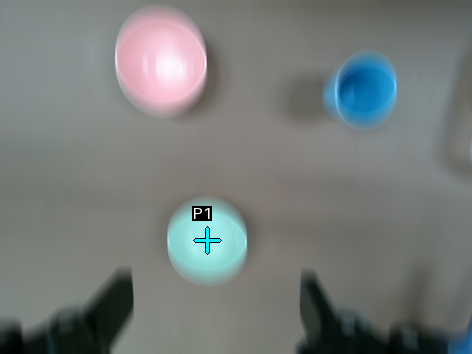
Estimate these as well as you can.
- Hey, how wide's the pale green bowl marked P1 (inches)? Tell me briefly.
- I'd put it at 5.5 inches.
